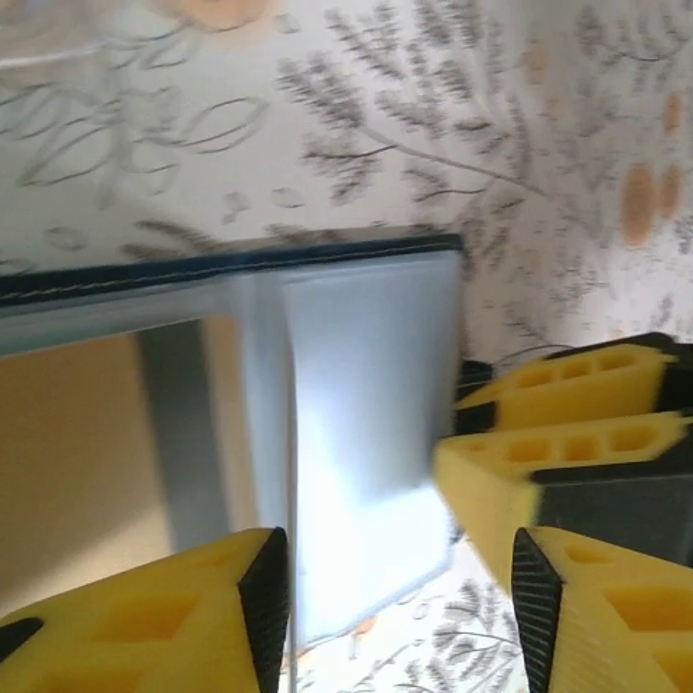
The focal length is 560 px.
Query: Which half of the frame is the better place to drop a tool that must not touch the tan-orange card at (x=38, y=461), right or left?
Result: right
Query: Suppose the tan-orange card at (x=38, y=461) and the grey-blue pocket at (x=364, y=435) trade spots. Would the tan-orange card at (x=38, y=461) then be the one farther right in the image?
Result: yes
